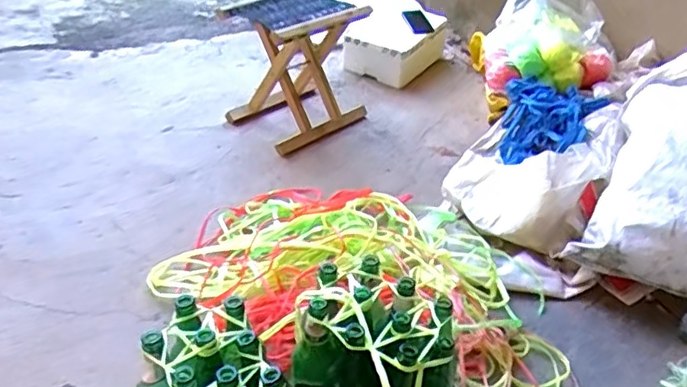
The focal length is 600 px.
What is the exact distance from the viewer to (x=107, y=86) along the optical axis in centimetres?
194.1

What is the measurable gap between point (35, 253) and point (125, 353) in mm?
373

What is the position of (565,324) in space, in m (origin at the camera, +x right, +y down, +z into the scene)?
(0.419, 0.249, 1.103)

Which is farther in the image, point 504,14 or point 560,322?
point 504,14

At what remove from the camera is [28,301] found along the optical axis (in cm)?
112.6

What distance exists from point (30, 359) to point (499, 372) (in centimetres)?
78.1

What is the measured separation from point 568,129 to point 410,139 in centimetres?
42.9

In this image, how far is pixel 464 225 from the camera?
132.0cm

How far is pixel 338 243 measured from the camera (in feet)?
3.846

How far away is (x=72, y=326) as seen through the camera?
1.093m

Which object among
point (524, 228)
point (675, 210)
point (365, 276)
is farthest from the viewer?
point (524, 228)

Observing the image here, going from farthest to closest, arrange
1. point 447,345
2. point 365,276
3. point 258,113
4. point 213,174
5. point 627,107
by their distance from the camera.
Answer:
point 258,113 → point 213,174 → point 627,107 → point 365,276 → point 447,345

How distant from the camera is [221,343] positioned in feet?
2.488

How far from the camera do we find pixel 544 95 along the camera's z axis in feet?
4.891

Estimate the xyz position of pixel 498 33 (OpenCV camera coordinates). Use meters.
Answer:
(0.439, -0.453, 1.662)

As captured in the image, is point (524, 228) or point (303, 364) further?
point (524, 228)

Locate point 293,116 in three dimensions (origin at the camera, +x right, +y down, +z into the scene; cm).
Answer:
(-14.6, -23.1, 178.7)

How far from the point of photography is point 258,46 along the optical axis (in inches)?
86.42

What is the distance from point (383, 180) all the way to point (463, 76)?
71.8 centimetres

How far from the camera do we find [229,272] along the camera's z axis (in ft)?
3.770

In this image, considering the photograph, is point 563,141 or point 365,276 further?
point 563,141

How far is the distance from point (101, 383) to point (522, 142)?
42.59 inches

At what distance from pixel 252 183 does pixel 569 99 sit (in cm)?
83.4
